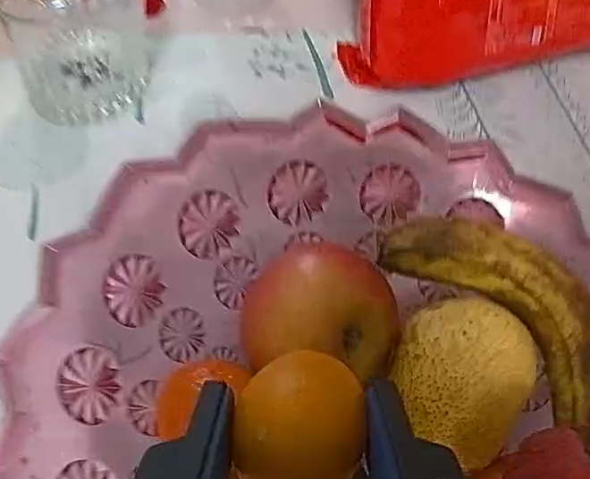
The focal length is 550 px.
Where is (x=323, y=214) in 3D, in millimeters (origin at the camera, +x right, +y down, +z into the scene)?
(13, -12, 255)

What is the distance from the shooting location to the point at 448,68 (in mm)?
327

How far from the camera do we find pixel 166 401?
0.631 ft

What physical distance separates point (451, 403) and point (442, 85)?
0.793ft

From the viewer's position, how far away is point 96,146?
11.73 inches

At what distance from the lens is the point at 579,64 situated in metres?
0.40

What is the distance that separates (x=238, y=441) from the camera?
0.11m

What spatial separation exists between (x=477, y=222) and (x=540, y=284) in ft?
0.13

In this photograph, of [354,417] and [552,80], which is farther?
[552,80]

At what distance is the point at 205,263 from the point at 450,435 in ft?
0.41

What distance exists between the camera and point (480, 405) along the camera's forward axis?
188 millimetres

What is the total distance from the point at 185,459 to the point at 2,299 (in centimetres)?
20.2

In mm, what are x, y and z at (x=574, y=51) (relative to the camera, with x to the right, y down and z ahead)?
(219, -149, 374)

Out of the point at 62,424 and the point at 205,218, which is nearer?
the point at 62,424

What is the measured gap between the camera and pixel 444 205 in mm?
254

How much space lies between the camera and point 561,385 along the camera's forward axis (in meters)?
0.20

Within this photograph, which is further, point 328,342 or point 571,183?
point 571,183

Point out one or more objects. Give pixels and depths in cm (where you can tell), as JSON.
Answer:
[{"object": "red-yellow apple", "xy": [315, 303], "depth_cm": 19.8}, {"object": "scalloped pink glass fruit plate", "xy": [132, 228]}, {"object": "spotted banana", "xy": [534, 298], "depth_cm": 21.3}, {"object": "yellow pear", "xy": [463, 369], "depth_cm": 19.0}]
